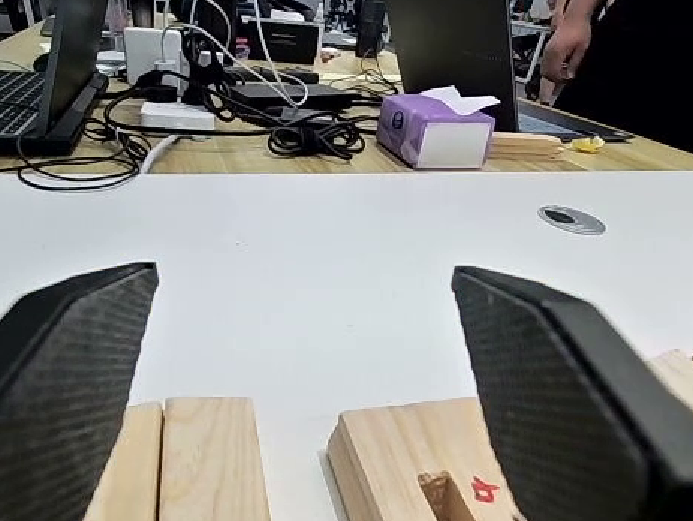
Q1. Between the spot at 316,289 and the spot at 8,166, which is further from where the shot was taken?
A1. spot at 8,166

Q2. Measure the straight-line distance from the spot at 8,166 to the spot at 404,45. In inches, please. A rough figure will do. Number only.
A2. 28

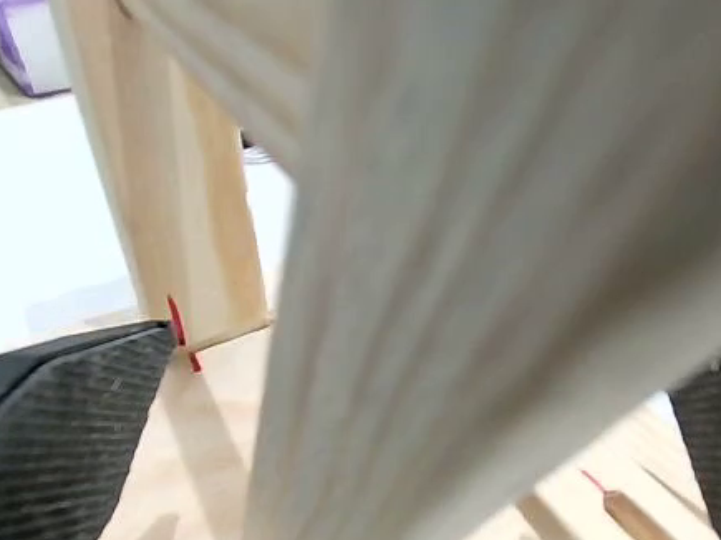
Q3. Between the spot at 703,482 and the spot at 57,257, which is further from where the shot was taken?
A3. spot at 57,257

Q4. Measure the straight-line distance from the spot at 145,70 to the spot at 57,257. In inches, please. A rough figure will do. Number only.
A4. 6

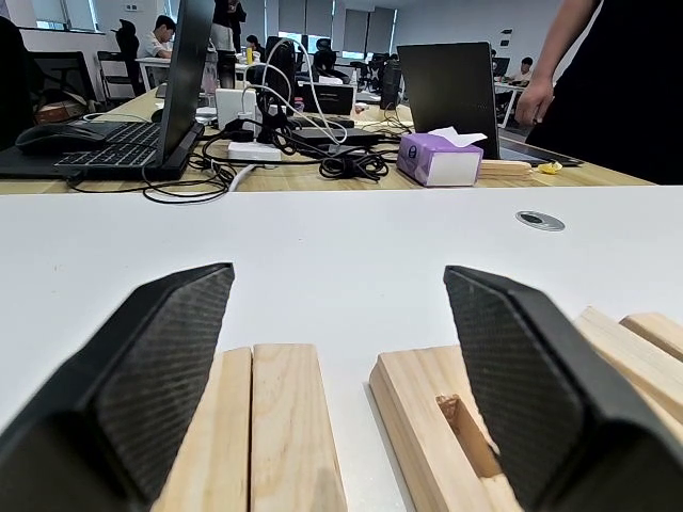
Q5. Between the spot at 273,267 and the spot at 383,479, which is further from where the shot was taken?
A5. spot at 273,267

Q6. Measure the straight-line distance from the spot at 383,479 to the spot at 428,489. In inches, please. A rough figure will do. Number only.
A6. 1

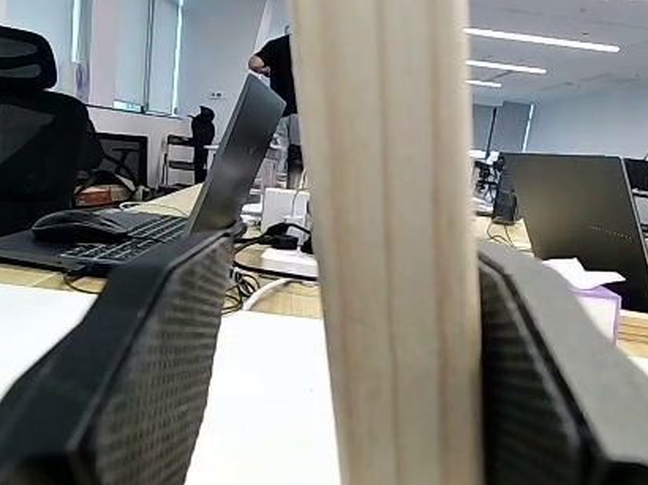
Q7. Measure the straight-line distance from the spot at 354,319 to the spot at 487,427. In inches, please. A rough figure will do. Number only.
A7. 1

